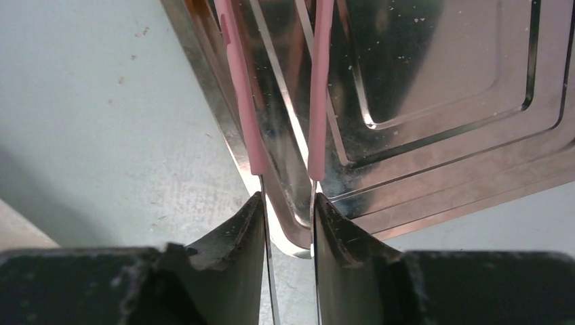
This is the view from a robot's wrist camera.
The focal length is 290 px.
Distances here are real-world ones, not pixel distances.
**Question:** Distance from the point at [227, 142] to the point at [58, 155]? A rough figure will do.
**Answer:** ~11 cm

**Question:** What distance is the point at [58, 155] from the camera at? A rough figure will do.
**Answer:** ~18 cm

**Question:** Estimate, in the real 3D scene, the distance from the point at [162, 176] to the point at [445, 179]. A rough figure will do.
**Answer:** ~20 cm

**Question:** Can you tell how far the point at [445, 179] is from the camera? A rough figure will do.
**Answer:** ~21 cm

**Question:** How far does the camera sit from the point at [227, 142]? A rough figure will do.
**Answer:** ~17 cm

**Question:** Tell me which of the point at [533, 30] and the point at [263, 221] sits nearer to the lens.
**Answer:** the point at [263, 221]

